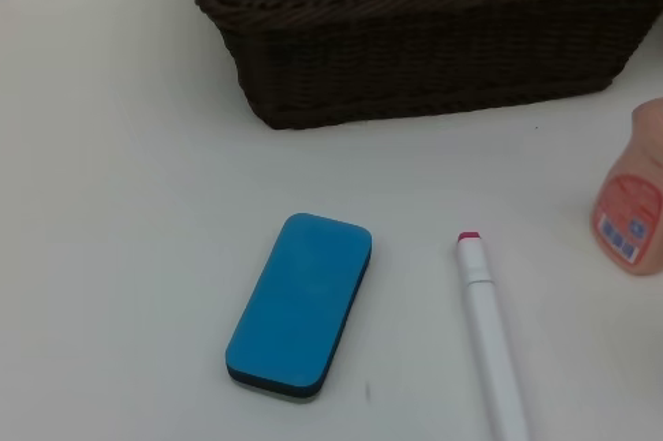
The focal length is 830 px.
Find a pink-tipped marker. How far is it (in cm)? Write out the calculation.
Pixel: (498, 362)
Edges: (479, 370), (512, 362)
Span in pixels = sqrt((512 - 479)^2 + (370 - 362)^2) = 34 px
True span: about 1.6 cm
Distance = focal length * true span / span in pixels = 830 * 1.6 / 34 = 39.1 cm
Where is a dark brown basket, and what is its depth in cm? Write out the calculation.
Pixel: (420, 56)
Edges: (231, 55), (630, 55)
Span in pixels = 630 - 231 = 399 px
True span: about 24.0 cm
Distance = focal length * true span / span in pixels = 830 * 24.0 / 399 = 49.9 cm
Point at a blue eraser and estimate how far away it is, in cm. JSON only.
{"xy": [300, 305], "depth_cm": 41.5}
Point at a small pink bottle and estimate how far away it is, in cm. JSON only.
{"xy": [655, 182], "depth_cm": 39.1}
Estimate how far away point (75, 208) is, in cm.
47.1
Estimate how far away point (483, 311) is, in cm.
42.4
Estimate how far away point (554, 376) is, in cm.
40.2
